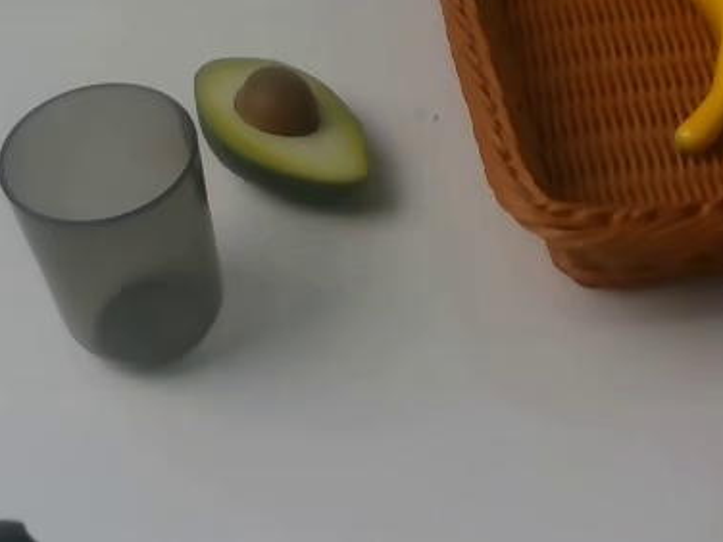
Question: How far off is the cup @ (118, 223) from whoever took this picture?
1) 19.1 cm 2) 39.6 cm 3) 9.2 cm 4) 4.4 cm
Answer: 2) 39.6 cm

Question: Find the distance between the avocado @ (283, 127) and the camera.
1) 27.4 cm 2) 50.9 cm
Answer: 2) 50.9 cm

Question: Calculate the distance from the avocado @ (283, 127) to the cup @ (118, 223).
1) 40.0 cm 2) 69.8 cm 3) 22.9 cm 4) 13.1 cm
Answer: 4) 13.1 cm

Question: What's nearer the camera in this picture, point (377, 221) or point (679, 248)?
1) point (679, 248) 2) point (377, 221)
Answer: 1) point (679, 248)

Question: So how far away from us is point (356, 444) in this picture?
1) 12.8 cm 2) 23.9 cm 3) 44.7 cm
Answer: 3) 44.7 cm

